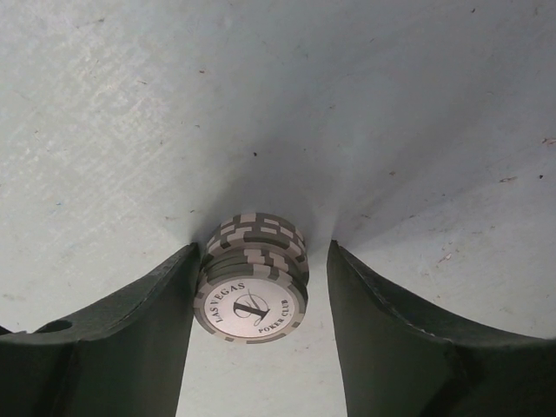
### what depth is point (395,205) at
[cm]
14.1cm

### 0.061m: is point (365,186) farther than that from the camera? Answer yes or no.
yes

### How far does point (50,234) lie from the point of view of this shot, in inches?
5.6in

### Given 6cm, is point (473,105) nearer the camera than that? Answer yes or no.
no

